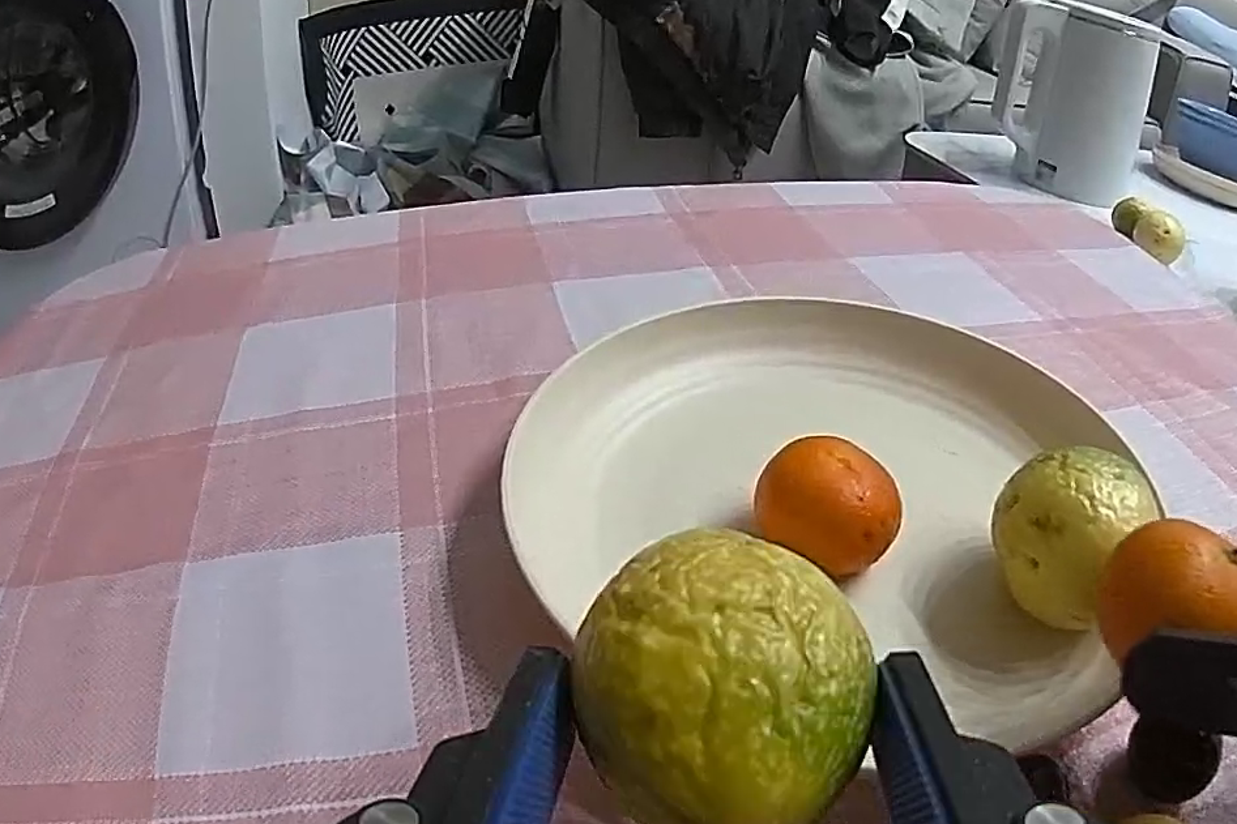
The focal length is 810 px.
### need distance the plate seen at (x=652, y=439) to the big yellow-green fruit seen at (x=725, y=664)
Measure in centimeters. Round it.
21

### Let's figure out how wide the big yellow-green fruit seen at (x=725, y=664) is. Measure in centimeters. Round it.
4

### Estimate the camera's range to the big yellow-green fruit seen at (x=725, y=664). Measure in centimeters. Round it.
10

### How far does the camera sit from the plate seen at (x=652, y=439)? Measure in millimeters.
305

